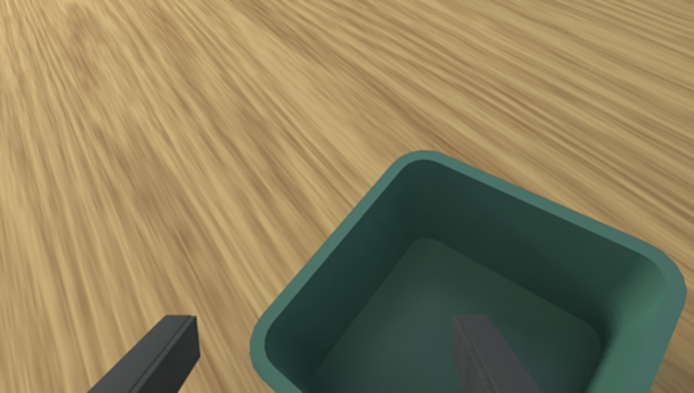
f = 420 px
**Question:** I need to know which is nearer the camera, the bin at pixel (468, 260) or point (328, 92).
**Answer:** The bin at pixel (468, 260)

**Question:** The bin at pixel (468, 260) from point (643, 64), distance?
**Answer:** About 16.0 cm

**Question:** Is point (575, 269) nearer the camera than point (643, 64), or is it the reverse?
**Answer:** Point (575, 269)

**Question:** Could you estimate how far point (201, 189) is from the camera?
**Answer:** About 23.9 cm

